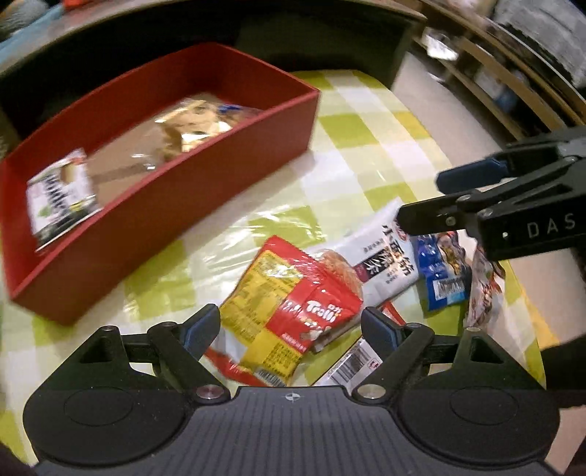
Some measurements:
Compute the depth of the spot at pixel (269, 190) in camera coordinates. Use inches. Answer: About 9.5 inches.
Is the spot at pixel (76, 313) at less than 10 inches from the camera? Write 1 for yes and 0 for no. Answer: 1
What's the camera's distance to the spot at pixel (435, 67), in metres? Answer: Depth: 1.118 metres.
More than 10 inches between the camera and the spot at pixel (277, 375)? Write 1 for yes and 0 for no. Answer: 0
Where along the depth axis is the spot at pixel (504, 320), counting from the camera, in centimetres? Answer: I'd estimate 21.1 centimetres.
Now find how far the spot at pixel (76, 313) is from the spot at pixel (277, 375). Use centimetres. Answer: Estimated: 16.2 centimetres.
